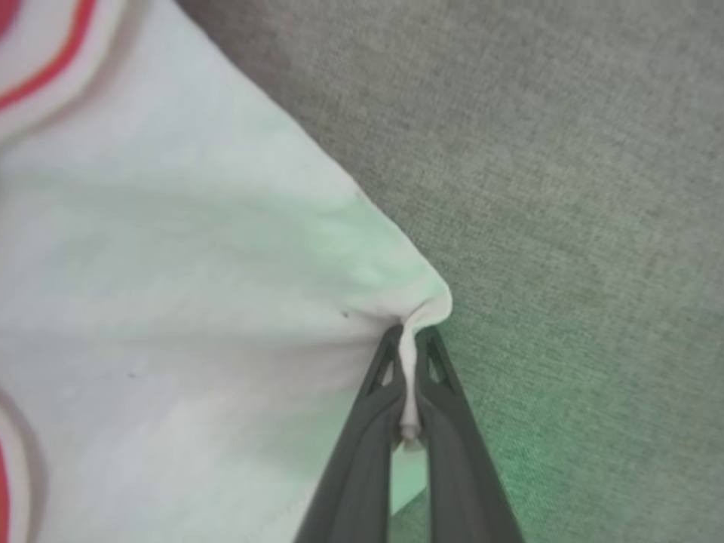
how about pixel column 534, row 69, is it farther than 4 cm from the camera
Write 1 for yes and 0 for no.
1
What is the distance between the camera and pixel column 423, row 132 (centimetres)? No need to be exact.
Roughly 9 cm.
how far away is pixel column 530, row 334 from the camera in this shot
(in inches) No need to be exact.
Roughly 4 in.
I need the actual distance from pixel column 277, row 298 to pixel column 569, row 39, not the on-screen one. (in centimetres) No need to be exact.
Roughly 9 cm.
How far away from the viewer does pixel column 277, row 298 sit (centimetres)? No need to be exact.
Roughly 9 cm.
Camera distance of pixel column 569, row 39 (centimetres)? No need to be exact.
Roughly 9 cm.
